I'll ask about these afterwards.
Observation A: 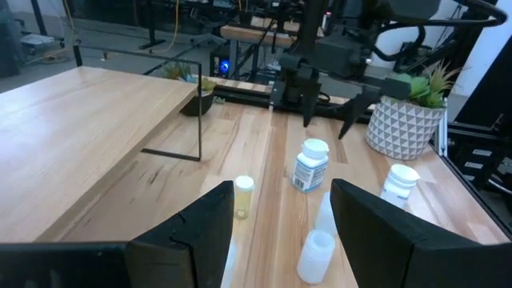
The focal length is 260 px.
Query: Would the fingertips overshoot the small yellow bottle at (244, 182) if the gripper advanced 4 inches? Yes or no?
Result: No
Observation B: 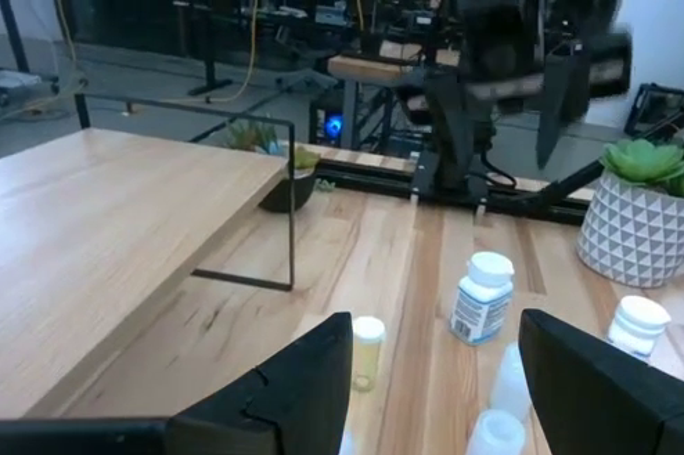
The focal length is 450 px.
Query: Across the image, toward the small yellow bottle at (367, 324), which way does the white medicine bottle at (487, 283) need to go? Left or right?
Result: left
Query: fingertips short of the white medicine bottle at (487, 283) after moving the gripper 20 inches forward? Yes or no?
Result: No
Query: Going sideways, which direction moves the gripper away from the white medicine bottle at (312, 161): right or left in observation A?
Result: left
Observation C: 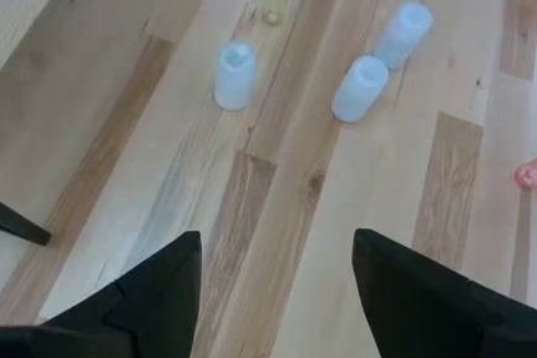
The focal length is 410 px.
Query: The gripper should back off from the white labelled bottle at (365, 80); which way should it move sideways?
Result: left
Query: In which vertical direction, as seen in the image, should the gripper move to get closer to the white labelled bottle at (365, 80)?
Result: up
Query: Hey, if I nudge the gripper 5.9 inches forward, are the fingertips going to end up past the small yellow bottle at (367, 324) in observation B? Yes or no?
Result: No
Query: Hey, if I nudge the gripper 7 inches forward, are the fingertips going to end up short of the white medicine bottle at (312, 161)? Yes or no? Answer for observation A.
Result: Yes
